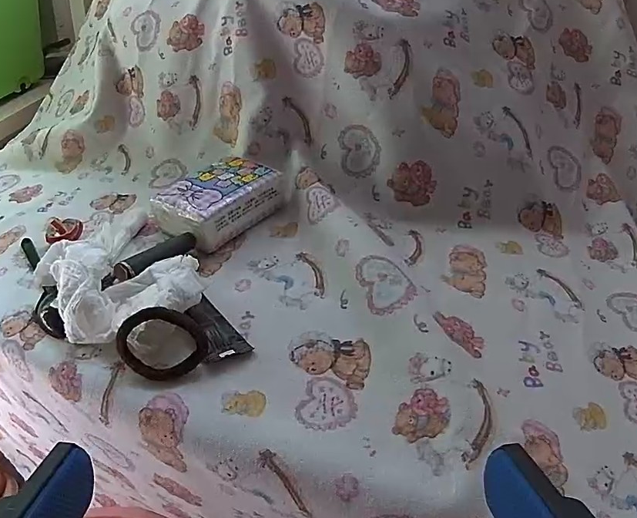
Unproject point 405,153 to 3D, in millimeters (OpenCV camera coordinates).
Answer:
(56, -69, 298)

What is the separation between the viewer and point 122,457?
0.749 feet

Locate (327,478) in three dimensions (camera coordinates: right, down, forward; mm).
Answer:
(4, 83, 166)

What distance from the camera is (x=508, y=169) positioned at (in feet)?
0.992

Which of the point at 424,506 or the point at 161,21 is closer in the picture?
the point at 424,506

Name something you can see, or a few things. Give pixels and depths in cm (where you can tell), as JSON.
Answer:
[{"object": "black sachet wrapper", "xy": [225, 339], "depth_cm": 21.6}, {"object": "small red cap", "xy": [58, 231]}, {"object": "bear-print cloth", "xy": [443, 253], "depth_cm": 28.4}, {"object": "tissue pack", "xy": [216, 212], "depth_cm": 26.5}, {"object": "black hair tie", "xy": [162, 345]}]

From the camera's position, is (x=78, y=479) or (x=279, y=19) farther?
(x=279, y=19)

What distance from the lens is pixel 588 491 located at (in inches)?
6.12

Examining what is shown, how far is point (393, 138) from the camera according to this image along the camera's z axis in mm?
297

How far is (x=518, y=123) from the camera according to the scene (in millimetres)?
305

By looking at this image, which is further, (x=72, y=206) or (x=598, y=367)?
(x=72, y=206)

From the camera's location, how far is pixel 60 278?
220 mm

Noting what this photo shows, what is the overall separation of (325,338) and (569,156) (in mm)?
244

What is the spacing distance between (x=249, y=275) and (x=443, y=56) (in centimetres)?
19.7

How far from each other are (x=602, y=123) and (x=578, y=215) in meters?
0.097

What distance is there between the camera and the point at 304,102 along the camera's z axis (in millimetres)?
325

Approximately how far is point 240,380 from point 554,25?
1.182 ft

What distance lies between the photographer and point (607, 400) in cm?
19.4
